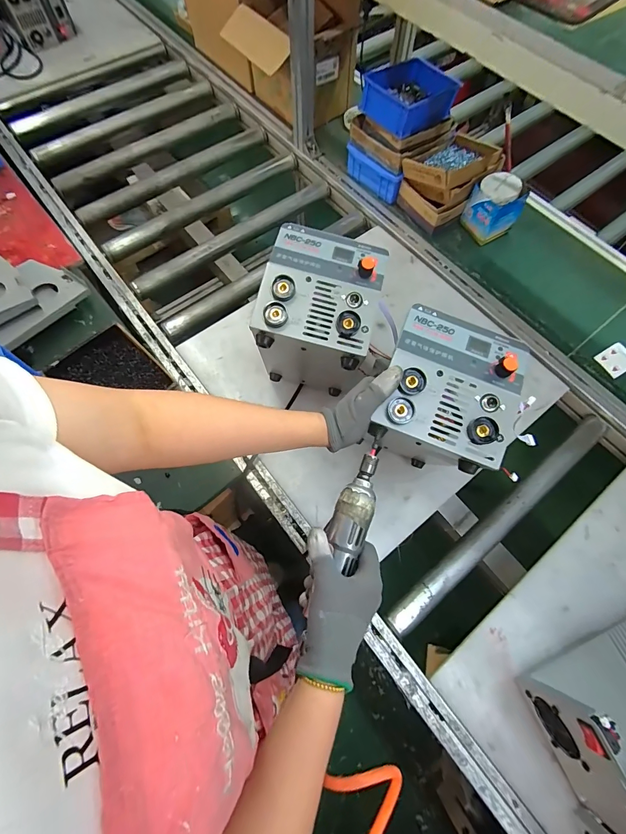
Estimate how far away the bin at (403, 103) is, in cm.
83.6
